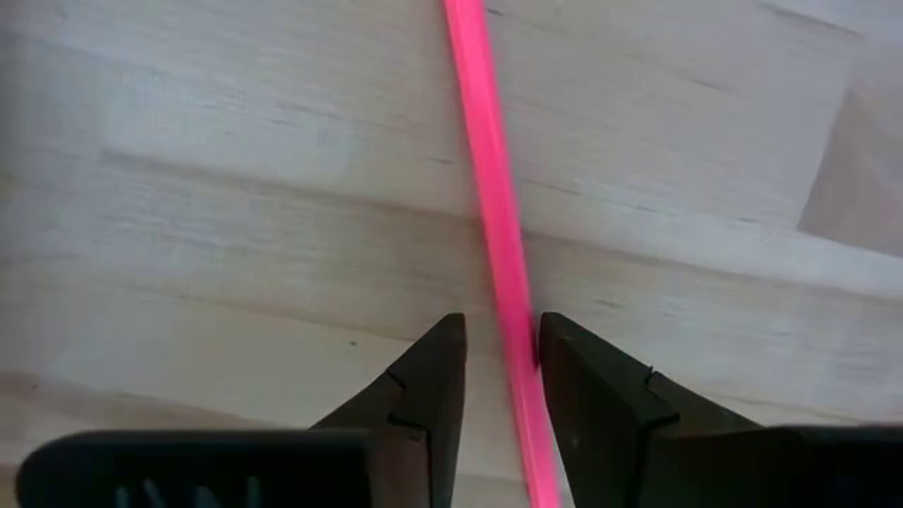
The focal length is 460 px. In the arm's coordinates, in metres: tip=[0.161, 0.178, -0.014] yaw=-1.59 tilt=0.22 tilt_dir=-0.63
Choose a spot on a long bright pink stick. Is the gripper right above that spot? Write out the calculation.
Long bright pink stick: at (471, 48)
Where the gripper would land: (497, 338)
Error right in the image: about -0.007 m
Error up in the image: about 0.063 m
Image right, in the arm's axes = (cos(yaw), sin(yaw)) = (cos(-1.59), sin(-1.59)) = (-0.019, -1.000)
Image up, in the arm's axes = (-sin(yaw), cos(yaw)) = (1.000, -0.019)
Move = error right * image right + error up * image up = -0.007 * (-0.019, -1.000) + 0.063 * (1.000, -0.019) = (0.063, 0.006) m
Goal = tip + move = (0.161, 0.178) + (0.063, 0.006) = (0.224, 0.184) m
Distance to move = sqrt(0.063^2 + 0.006^2) = 0.063 m
Lined up (within 0.02 m)? 0.063 >= 0.02, so no
